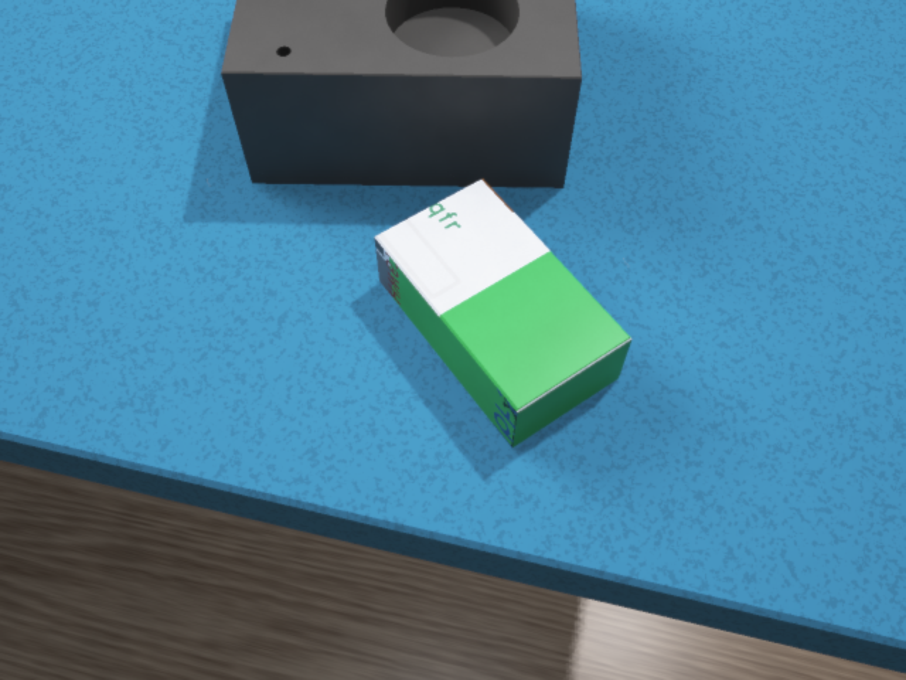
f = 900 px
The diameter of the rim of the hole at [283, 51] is 0.6 cm.
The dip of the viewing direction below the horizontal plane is 59 degrees.
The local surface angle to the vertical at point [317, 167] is 0 degrees.
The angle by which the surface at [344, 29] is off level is 0 degrees.
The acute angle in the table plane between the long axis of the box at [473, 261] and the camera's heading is 35 degrees.
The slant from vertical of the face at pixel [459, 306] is 90 degrees.
